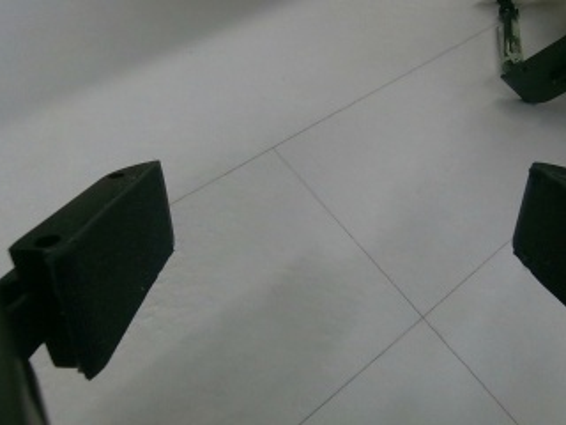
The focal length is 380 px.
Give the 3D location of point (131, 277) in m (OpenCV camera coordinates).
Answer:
(-0.030, 0.013, 0.079)

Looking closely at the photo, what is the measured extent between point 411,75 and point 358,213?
8.7cm

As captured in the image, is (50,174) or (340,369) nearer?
(340,369)

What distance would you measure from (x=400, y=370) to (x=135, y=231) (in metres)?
0.092

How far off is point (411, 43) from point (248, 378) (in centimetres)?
18.2

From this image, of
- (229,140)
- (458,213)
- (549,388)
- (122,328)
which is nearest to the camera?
(122,328)

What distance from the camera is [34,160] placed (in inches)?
6.58

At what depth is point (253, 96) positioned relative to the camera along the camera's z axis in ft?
0.600

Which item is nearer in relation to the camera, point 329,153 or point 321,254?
point 321,254

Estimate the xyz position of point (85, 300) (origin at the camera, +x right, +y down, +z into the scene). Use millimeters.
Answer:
(-32, 14, 65)

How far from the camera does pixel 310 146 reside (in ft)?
0.549

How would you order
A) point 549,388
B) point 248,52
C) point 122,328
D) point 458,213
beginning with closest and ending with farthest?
1. point 122,328
2. point 549,388
3. point 458,213
4. point 248,52

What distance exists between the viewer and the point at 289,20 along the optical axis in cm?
21.2

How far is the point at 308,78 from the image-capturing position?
0.188m

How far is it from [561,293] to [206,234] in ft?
0.372

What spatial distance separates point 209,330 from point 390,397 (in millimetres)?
62

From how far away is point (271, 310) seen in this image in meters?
0.132

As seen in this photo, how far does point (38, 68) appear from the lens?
0.195 m

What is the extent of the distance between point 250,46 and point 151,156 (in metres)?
0.081

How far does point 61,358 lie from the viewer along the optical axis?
2.63 inches

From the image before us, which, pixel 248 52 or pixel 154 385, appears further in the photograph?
pixel 248 52

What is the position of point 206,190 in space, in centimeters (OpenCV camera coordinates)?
(-3.0, -0.9, 15.7)

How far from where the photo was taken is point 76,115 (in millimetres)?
179
